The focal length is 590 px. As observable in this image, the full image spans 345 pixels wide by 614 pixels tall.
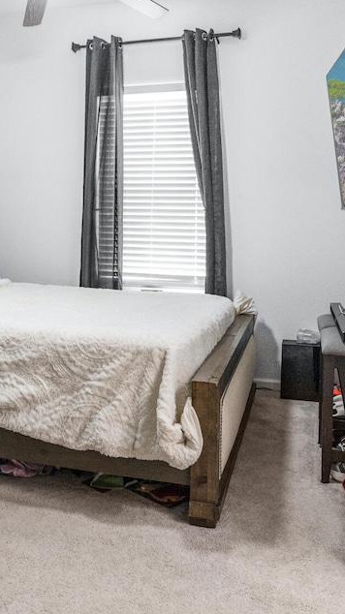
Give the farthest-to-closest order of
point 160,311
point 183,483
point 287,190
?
point 287,190 → point 160,311 → point 183,483

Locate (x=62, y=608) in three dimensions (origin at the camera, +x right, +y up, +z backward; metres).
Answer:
(-0.32, -0.86, -1.82)

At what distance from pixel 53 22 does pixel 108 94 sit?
81 cm

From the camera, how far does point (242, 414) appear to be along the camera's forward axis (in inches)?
128

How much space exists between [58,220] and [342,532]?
308 centimetres

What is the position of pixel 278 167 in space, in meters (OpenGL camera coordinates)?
(0.75, 0.99, -4.11)

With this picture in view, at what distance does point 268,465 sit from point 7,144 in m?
3.20

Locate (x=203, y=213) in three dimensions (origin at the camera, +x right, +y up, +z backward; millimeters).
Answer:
(223, 694, -4290)

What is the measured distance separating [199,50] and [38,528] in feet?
10.5

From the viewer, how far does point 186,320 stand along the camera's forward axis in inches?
109

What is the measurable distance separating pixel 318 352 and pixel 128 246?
1.57 m

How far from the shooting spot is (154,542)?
2.19 metres

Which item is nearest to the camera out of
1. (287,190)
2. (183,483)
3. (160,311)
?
(183,483)

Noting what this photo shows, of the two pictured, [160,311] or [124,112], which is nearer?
[160,311]

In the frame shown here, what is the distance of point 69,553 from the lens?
6.87 feet

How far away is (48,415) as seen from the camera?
2.39 m

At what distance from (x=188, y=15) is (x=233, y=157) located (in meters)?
1.10

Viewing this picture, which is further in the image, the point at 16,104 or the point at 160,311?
the point at 16,104

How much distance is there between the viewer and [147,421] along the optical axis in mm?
2279

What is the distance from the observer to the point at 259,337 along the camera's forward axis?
14.0ft

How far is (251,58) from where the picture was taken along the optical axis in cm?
405

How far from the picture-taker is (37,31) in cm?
441

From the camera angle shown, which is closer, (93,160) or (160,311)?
(160,311)
